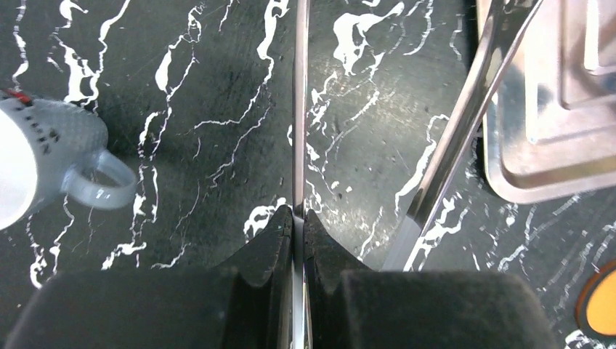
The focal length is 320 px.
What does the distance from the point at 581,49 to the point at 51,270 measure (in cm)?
43.8

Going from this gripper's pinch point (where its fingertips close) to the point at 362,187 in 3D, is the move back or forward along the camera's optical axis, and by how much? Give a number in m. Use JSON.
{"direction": "forward", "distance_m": 0.095}

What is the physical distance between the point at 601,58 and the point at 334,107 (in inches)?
7.79

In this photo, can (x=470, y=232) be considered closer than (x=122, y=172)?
No

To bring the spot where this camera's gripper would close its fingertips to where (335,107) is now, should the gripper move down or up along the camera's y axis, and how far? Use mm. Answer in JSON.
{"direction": "up", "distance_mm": 68}

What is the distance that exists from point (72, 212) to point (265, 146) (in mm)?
158

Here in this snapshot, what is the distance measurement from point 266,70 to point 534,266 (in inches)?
10.93

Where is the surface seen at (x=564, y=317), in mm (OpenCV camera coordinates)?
(241, 129, 286)

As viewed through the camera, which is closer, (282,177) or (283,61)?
(283,61)

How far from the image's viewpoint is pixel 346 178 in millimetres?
242

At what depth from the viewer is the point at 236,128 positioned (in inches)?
8.97

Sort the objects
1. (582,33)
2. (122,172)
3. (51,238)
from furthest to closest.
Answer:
1. (51,238)
2. (582,33)
3. (122,172)

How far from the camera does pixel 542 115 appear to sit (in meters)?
0.235

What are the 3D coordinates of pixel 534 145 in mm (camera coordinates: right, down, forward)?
(179, -25, 240)

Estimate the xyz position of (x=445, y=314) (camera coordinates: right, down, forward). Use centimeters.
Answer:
(1.5, 1.4, 3.2)

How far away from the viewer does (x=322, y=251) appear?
0.091 metres

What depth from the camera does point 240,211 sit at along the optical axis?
0.245 metres

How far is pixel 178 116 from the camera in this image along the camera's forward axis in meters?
0.224

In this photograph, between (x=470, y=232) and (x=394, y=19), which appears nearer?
(x=394, y=19)

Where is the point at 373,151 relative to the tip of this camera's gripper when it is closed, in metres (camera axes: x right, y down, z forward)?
(0.056, -0.037, 0.088)

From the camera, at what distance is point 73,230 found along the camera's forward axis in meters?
0.243

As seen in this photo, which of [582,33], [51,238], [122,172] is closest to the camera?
[122,172]

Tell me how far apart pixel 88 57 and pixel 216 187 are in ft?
0.403

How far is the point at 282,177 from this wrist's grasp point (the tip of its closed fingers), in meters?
0.092

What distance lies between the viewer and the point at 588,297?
279 millimetres

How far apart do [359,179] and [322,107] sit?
0.204 ft

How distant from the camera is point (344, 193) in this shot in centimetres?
24.5
